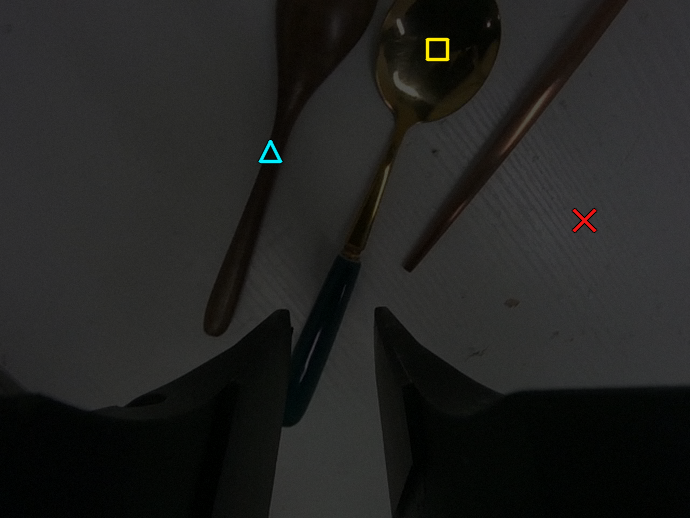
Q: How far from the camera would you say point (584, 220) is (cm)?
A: About 16.5 cm
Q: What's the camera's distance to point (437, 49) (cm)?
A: About 14.4 cm
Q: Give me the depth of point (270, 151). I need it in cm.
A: About 15.9 cm
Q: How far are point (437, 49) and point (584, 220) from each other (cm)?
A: About 8.6 cm
